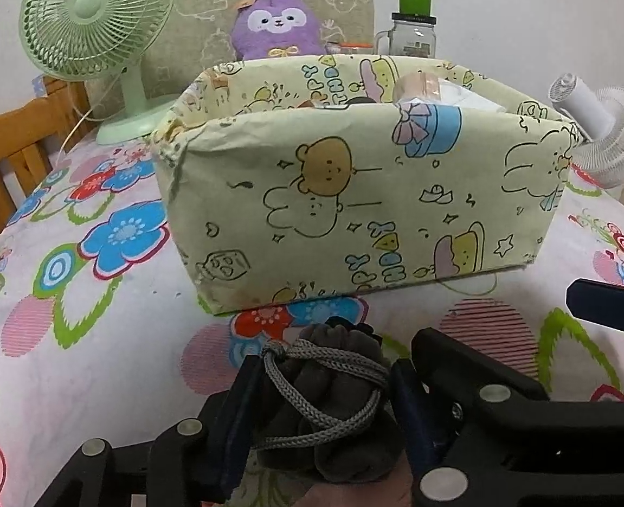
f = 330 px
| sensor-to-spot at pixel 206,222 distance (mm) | 119 |
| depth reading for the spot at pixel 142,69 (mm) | 490 |
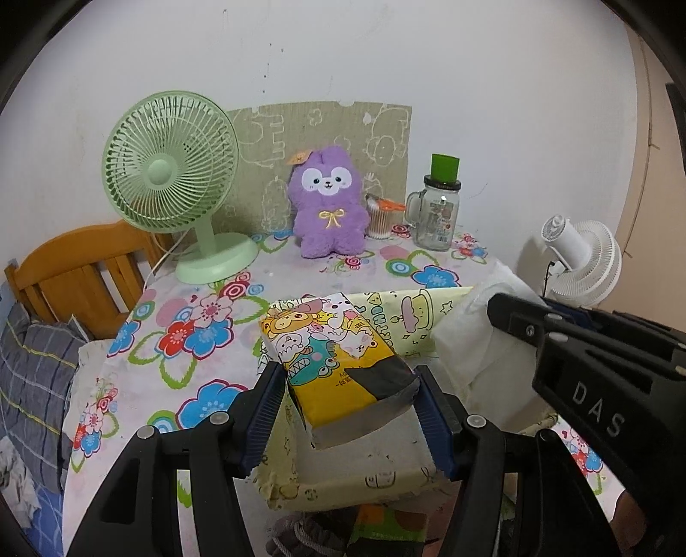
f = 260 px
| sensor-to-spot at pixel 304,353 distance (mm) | 106 |
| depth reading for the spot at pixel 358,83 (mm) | 391 |
